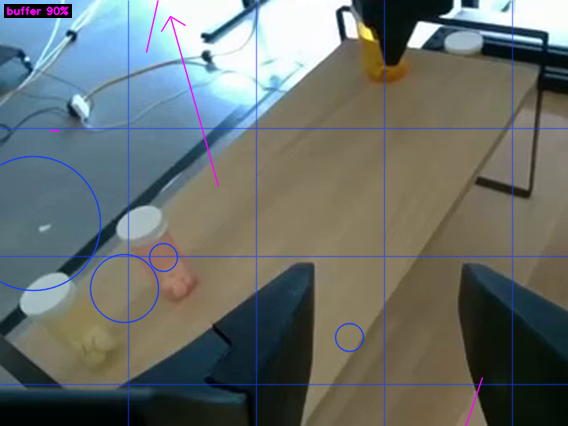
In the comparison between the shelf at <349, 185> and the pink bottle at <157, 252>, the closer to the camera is the pink bottle.
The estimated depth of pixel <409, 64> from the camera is 484 millimetres.
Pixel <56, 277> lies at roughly 299 millimetres from the camera.
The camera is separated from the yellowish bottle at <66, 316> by 297 millimetres.
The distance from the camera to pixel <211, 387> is 62 millimetres.
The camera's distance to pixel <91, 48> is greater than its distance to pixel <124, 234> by 3176 millimetres.
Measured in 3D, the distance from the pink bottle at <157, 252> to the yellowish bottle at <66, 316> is 58 millimetres.
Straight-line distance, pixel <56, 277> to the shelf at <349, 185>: 199 millimetres.
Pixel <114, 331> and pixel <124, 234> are 75 millimetres apart.
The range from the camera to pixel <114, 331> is 349 millimetres.
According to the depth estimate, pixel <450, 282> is 485 millimetres from the camera.
